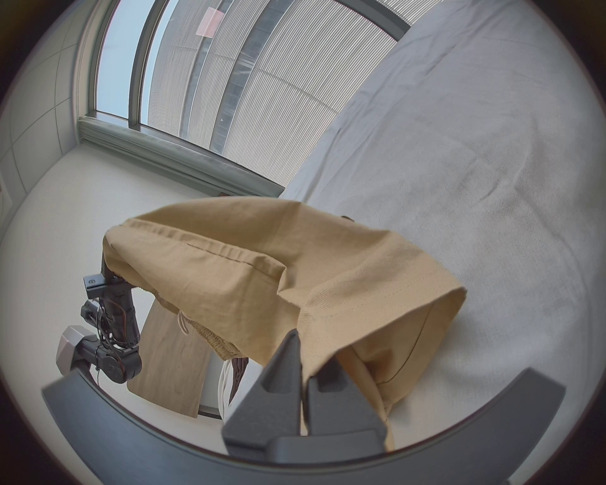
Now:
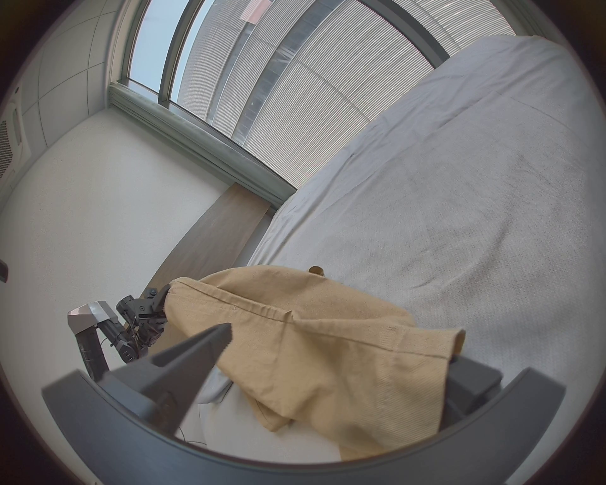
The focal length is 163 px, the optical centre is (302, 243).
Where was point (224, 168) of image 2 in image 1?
[207, 180]
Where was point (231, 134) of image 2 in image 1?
[208, 147]
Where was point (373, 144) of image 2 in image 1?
[360, 113]
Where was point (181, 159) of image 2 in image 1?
[161, 180]
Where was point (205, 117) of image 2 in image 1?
[179, 134]
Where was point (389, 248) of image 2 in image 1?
[430, 178]
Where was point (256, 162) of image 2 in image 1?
[238, 167]
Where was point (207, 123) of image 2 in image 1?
[182, 138]
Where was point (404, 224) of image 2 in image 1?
[434, 151]
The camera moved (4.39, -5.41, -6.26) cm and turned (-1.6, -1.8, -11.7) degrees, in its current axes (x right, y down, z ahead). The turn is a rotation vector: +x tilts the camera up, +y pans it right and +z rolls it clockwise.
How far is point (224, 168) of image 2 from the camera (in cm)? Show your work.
Same point in image 1: (207, 180)
Lens distortion: too large to triangulate
Depth by eye ≈ 123.1 cm
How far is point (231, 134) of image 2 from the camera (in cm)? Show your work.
Same point in image 1: (208, 147)
Lens distortion: too large to triangulate
Depth by eye ≈ 118.8 cm
